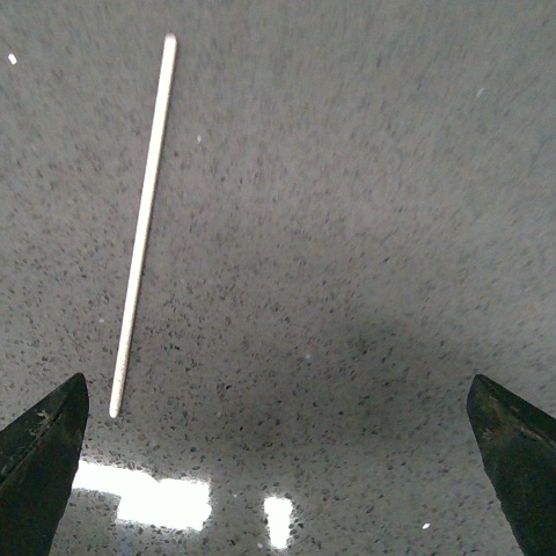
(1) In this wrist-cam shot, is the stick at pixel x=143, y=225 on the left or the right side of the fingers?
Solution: Easy: left.
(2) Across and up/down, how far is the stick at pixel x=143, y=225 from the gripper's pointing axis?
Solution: Move 54 mm left and 26 mm down.
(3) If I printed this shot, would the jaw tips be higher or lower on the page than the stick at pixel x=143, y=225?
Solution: The jaw tips are lower in the shot.
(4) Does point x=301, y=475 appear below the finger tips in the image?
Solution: Yes.
